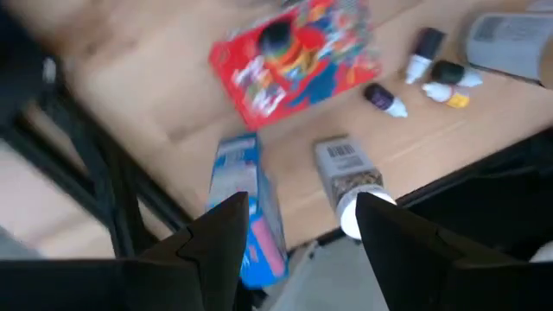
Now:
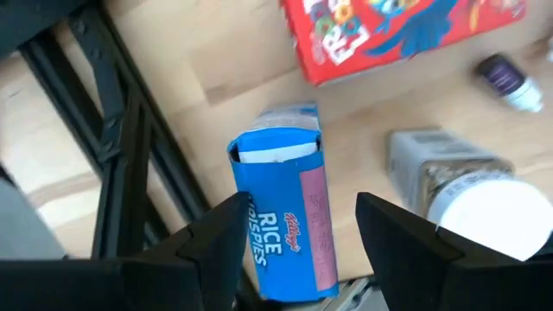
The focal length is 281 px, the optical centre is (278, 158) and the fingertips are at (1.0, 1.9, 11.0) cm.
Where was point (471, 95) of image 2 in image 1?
[364, 109]
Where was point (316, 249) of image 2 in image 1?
[269, 257]
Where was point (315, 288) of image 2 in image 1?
[273, 276]
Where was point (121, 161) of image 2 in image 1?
[120, 210]
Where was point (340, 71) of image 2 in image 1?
[270, 119]
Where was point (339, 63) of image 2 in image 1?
[268, 114]
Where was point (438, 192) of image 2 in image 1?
[339, 200]
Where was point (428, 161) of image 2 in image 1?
[333, 178]
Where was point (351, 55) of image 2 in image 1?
[275, 108]
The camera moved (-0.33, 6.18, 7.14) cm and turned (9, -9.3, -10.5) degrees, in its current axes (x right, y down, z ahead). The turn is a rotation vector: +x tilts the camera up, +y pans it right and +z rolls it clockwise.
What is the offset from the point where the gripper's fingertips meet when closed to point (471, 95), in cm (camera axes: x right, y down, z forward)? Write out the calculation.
Same point in image 1: (364, 109)
Lens distortion: small
Without the rotation = (364, 109) rotated by (-9, 9.3, 10.5) degrees = (420, 173)
Shift in y = 173 − 95 = 78 px
Pixels from centre = 173 − 158 = 15 px
Depth = (focal length × move down − pixels from centre × move ahead) ÷ shift = (281 × 6.18 − 15 × 7.14) ÷ 78 = (1736.58 − 107.1) ÷ 78 = 1629.48 ÷ 78 = 20.9 cm
Right of the camera = (x − centre x) × depth ÷ focal length = (471 − 278) × 20.9 ÷ 281 = 14.4 cm
Down from the camera = (y − centre y) × depth ÷ focal length = (95 − 158) × 20.9 ÷ 281 = -4.7 cm
From the fingertips = (right, down, depth) − fingertips = (14.4, -4.7, 20.9) − (1.0, 1.9, 11.0) = (13.4, -6.6, 9.9) cm
Between the fingers? no
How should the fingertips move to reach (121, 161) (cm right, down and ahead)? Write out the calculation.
Same point in image 1: (120, 210)
Lens distortion: small
Without the rotation = (120, 210) rotated by (-9, 9.3, 10.5) degrees = (161, 226)
Shift in y = 226 − 161 = 65 px
Pixels from centre = 226 − 158 = 68 px
Depth = (focal length × move down − pixels from centre × move ahead) ÷ shift = (281 × 6.18 − 68 × 7.14) ÷ 65 = (1736.58 − 485.52) ÷ 65 = 1251.06 ÷ 65 = 19.2 cm
Right of the camera ≈ -10.9 cm
Down from the camera ≈ 0.2 cm
From the fingertips = (right, down, depth) − fingertips = (-10.9, 0.2, 19.2) − (1.0, 1.9, 11.0) = (-11.9, -1.7, 8.2) cm
Between the fingers? no
